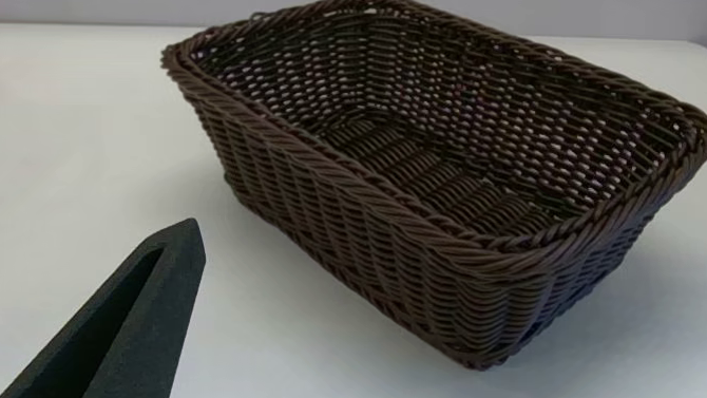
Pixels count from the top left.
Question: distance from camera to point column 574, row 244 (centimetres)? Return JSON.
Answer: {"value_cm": 26.8}

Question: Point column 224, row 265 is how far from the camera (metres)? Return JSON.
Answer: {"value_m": 0.408}

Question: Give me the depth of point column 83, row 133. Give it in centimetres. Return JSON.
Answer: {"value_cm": 55.6}

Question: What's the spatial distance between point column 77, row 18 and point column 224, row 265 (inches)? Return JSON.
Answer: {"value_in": 18.5}

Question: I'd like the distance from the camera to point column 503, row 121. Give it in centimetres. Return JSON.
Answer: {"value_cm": 44.9}

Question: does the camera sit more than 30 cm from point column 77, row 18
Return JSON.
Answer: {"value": true}

